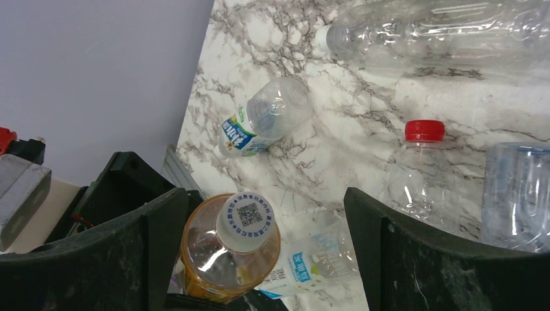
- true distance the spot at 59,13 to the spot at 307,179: 54 cm
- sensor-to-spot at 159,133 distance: 73 cm
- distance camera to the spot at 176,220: 13 cm
